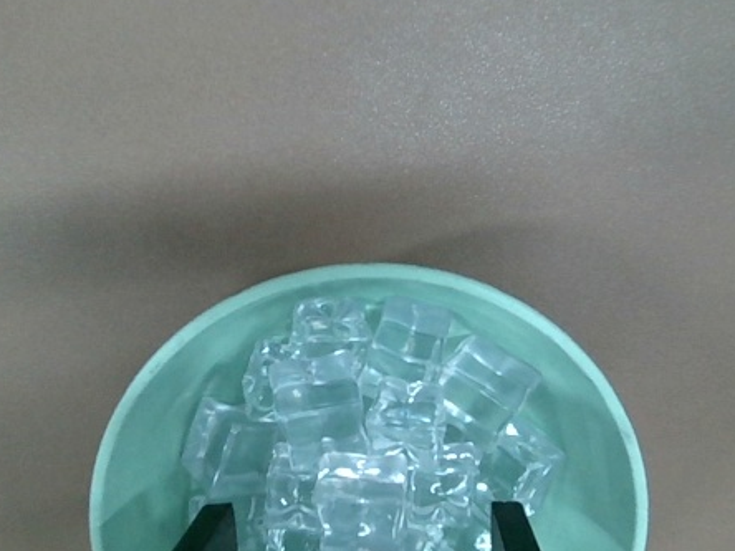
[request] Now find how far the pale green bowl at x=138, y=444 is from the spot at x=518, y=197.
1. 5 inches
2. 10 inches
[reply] 1
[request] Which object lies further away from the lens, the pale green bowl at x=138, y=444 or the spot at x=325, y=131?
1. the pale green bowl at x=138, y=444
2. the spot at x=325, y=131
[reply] 2
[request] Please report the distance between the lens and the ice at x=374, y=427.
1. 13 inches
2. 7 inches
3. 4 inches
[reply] 2
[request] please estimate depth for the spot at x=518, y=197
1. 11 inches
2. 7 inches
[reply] 2
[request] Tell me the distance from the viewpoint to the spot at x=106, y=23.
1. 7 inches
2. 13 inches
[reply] 1
